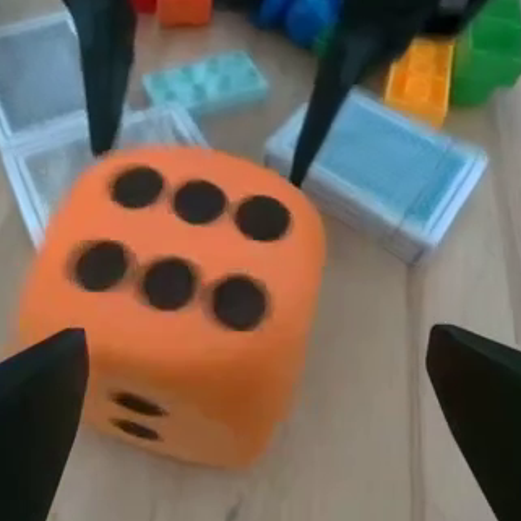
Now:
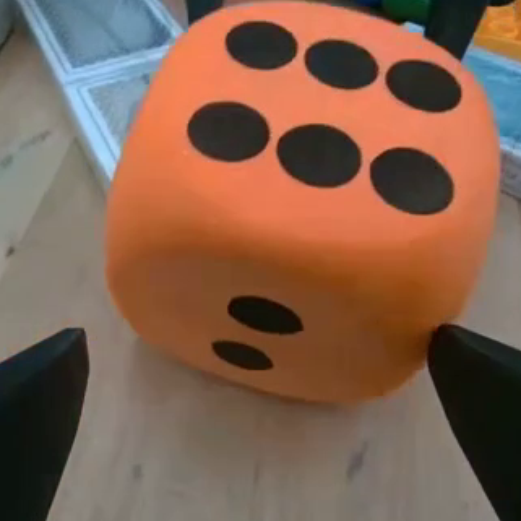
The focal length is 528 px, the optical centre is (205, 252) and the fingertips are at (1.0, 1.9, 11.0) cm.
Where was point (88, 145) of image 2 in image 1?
[22, 216]
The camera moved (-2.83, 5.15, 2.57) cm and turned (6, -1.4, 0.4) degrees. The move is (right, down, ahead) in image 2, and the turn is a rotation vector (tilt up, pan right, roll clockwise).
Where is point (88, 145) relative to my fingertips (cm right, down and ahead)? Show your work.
In image 1: (22, 216)
Lens distortion: small
Corrected for the turn = (22, 216) rotated by (-6, 1.4, -0.4) degrees = (37, 273)
Shift in y = 273 - 145 = 128 px
Pixels from centre = 273 - 252 = 21 px
Depth = (focal length × move down - pixels from centre × move ahead) / shift = (528 × 5.15 - 21 × 2.57) / 128 = (2719.2 - 53.97) / 128 = 2665.23 / 128 = 20.8 cm
Right of the camera = (x - centre x) × depth / focal length = (88 - 205) × 20.8 / 528 = -4.6 cm
Down from the camera = (y - centre y) × depth / focal length = (145 - 252) × 20.8 / 528 = -4.2 cm
Offset = (right, down, depth) - fingertips = (-4.6, -4.2, 20.8) - (1.0, 1.9, 11.0) = (-5.6, -6.1, 9.8) cm
Would the fingertips close on that exact spot? no
